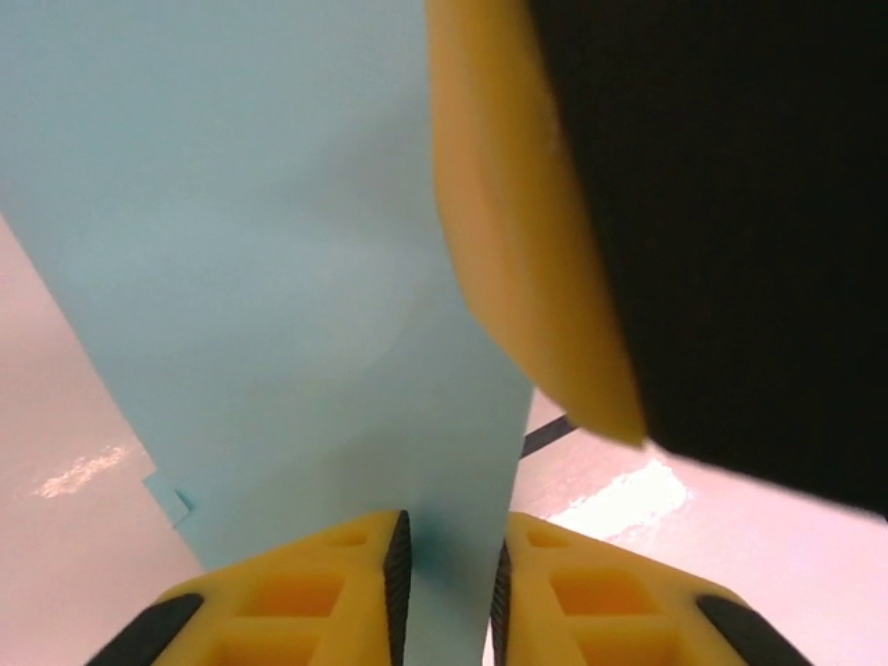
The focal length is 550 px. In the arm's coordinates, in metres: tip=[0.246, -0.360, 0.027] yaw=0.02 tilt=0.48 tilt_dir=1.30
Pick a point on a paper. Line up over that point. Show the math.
Paper: pixel (217, 200)
Going straight down, the gripper lands at: (449, 536)
Error right in the picture ≈ -0.044 m
Error up in the picture ≈ 0.061 m
Picture right, in the arm's axes = (cos(yaw), sin(yaw)) = (cos(0.02), sin(0.02)) = (1.000, 0.020)
Picture up, in the arm's axes = (-sin(yaw), cos(yaw)) = (-0.020, 1.000)
Move = error right · picture right + error up · picture up = -0.044 · (1.000, 0.020) + 0.061 · (-0.020, 1.000) = (-0.045, 0.060) m
Goal = tip + move = (0.246, -0.360) + (-0.045, 0.060) = (0.201, -0.300) m
Length of the move = √((-0.045)² + 0.060²) = 0.075 m
Already lined up (within 0.02 m)? 0.075 ≥ 0.02, so no
